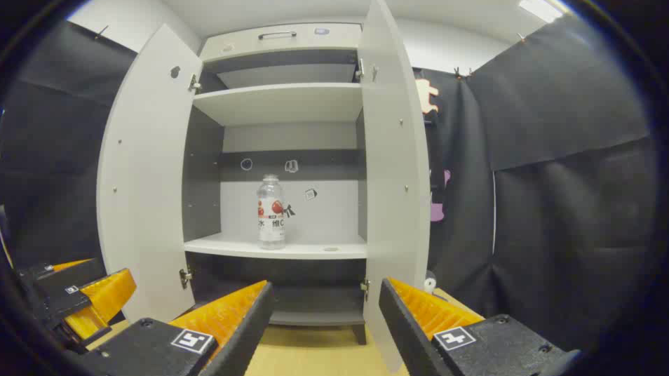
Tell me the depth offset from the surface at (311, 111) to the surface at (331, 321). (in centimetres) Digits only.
-15.6

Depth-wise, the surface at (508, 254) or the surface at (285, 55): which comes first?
surface at (285, 55)

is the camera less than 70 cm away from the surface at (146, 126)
Yes

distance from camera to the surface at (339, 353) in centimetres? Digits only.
47.9

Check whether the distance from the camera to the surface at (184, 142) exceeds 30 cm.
Yes

